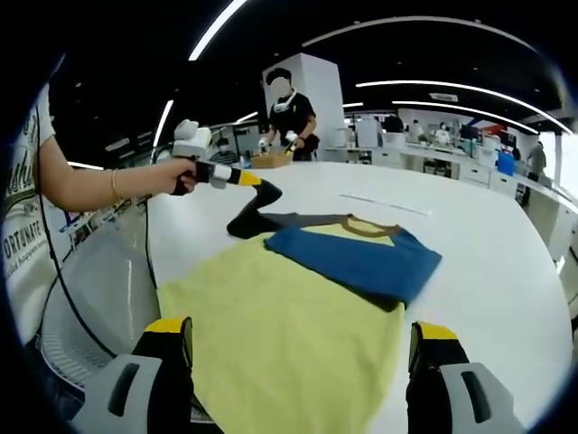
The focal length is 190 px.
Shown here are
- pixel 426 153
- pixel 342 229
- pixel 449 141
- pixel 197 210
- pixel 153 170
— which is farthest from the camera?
pixel 449 141

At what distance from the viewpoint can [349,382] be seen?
0.131 metres

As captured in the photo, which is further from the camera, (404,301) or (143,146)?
(143,146)

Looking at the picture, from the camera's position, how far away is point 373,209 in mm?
483

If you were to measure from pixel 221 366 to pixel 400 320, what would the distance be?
0.205 m

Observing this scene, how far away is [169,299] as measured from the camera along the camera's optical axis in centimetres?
25.7

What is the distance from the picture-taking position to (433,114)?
12.584ft

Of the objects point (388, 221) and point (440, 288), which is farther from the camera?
point (388, 221)

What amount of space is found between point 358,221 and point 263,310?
0.287m

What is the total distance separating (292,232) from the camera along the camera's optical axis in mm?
387

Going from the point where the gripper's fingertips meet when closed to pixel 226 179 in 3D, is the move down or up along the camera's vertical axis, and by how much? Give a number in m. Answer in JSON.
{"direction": "up", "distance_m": 0.149}

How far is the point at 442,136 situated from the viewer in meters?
3.511

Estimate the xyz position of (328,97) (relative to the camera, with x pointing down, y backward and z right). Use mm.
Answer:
(-2408, -2757, 542)

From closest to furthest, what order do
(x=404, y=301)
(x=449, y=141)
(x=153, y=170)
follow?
(x=404, y=301), (x=153, y=170), (x=449, y=141)

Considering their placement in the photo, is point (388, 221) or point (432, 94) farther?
point (432, 94)

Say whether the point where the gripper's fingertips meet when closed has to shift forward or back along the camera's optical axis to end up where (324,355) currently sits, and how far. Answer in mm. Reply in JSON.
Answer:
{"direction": "forward", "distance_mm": 35}

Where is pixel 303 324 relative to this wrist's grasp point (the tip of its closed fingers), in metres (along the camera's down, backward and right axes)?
(0.048, -0.073, -0.004)

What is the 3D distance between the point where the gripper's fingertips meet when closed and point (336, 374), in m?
0.082

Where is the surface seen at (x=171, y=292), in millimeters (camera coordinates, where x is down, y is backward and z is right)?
(104, -272, -222)

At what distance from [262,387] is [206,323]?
121mm

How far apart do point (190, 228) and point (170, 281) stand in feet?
0.892

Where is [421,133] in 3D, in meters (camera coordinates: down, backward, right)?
(-2.804, -4.044, 3.480)

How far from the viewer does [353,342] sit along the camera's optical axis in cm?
16.9

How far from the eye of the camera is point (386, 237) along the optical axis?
0.345m

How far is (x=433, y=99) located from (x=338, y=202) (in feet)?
20.995

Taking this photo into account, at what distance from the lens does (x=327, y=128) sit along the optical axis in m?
2.869

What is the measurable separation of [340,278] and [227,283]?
0.175 meters
